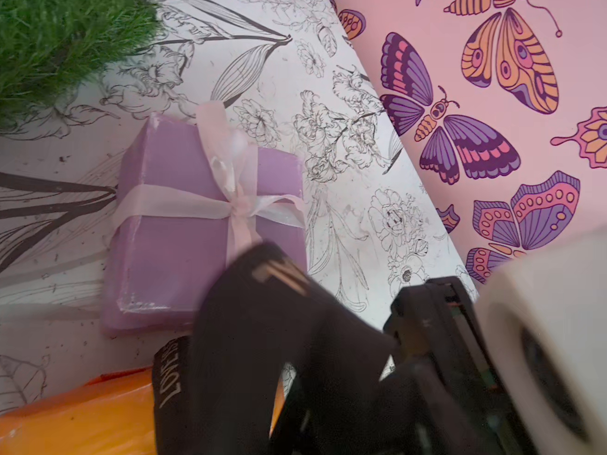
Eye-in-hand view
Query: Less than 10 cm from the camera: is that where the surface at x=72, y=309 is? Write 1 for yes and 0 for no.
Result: 0
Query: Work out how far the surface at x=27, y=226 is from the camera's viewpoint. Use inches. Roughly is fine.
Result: 9 in from the camera.
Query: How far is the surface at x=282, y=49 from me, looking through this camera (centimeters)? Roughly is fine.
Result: About 45 cm.
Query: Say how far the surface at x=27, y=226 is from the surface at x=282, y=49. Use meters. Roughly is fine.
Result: ~0.36 m
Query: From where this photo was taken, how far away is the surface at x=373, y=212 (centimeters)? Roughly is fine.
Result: Looks like 45 cm.
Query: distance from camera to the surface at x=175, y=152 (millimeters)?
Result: That's 229 mm.
